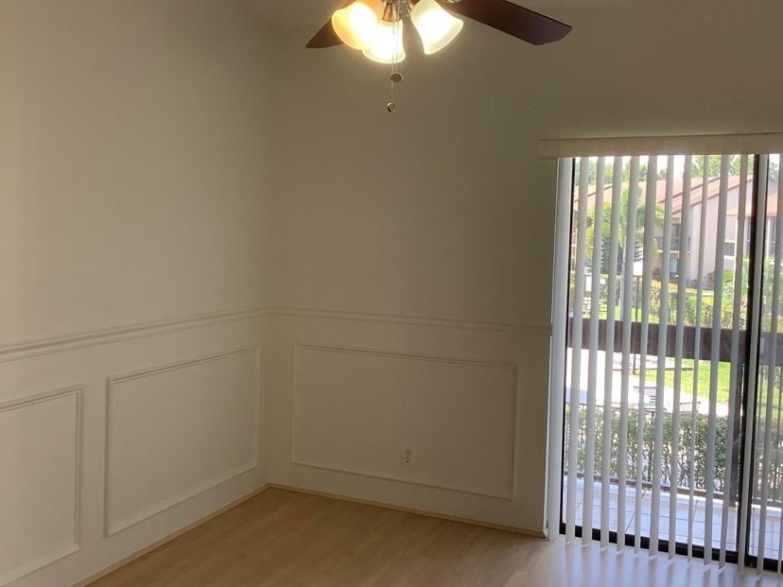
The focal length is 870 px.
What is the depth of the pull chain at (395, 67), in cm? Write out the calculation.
Opposite edges: (402, 22), (389, 113)
True span ~ 24.0 cm
Apparent span = sqrt((402 - 389)**2 + (113 - 22)**2) = 92 px
Distance = focal length * true span / apparent span = 870 * 24.0 / 92 = 227.0 cm
